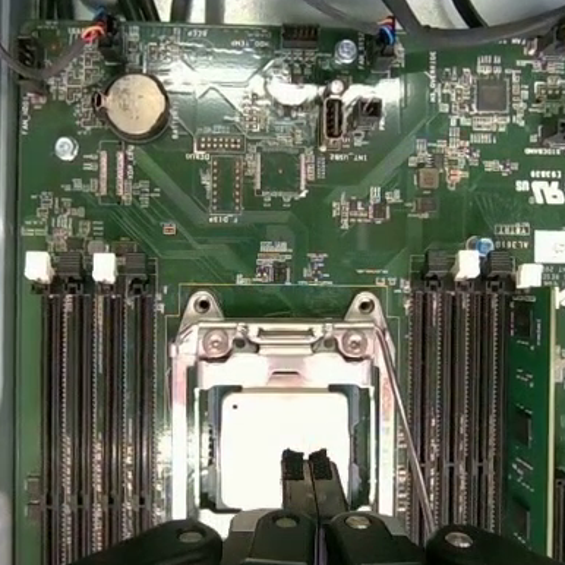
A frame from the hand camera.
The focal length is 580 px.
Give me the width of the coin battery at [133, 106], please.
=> 2.4 cm
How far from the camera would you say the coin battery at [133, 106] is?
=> 19.2 cm
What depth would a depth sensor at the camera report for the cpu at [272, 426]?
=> 19.3 cm
